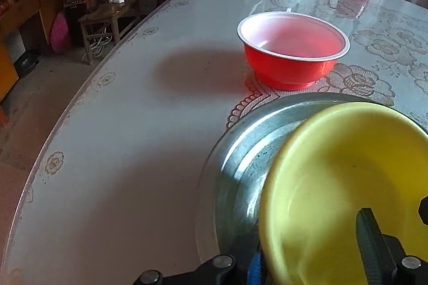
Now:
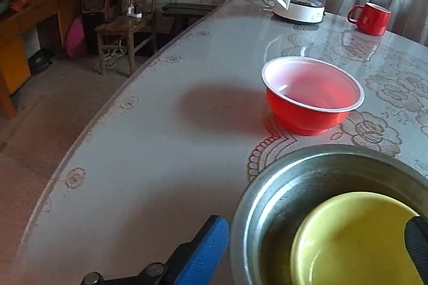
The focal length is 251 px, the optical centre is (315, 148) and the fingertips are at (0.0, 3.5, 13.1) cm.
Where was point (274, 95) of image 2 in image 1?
[252, 49]
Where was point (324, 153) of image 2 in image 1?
[304, 102]
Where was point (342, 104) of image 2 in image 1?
[326, 53]
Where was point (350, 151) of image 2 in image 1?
[335, 99]
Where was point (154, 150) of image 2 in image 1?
[131, 122]
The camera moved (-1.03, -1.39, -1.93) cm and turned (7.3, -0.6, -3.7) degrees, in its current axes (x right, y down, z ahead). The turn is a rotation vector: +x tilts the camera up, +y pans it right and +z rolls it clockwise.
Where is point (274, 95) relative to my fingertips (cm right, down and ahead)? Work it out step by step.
Match in image 1: (252, 49)
Lens distortion: too large to triangulate
Estimated depth: about 24.2 cm
Right of the camera: about -4.1 cm
Down from the camera: about -5.3 cm
From the fingertips = (right, down, depth) - fingertips = (-4.1, -5.3, 24.2) - (0.0, 3.5, 13.1) = (-4.1, -8.8, 11.1) cm
Between the fingers? no
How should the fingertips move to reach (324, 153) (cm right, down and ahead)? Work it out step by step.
Match in image 1: (304, 102)
Lens distortion: small
With the camera's turn undone = (304, 102) rotated by (-7.3, 0.6, 3.7) degrees = (309, 134)
Disparity in y = 134 - 153 = -19 px
Pixels from centre = 134 - 148 = -14 px
Depth = (focal length * move down - pixels from centre * move ahead) / disparity = (251 * (-1.39) - (-14) * (-1.93)) / (-19) = (-348.89 - 27.02) / (-19) = -375.91 / (-19) = 19.8 cm
Right of the camera = (x - centre x) * depth / focal length = (324 - 315) * 19.8 / 251 = 0.7 cm
Down from the camera = (y - centre y) * depth / focal length = (153 - 148) * 19.8 / 251 = 0.4 cm
From the fingertips = (right, down, depth) - fingertips = (0.7, 0.4, 19.8) - (0.0, 3.5, 13.1) = (0.7, -3.1, 6.7) cm
Between the fingers? no
